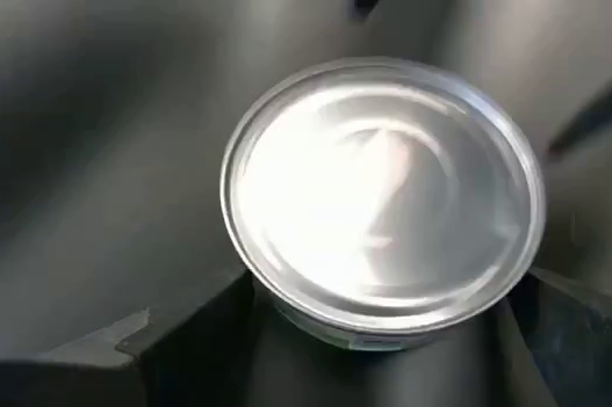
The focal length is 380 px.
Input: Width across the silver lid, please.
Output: ~3.2 in
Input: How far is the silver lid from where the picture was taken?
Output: ~3.7 in
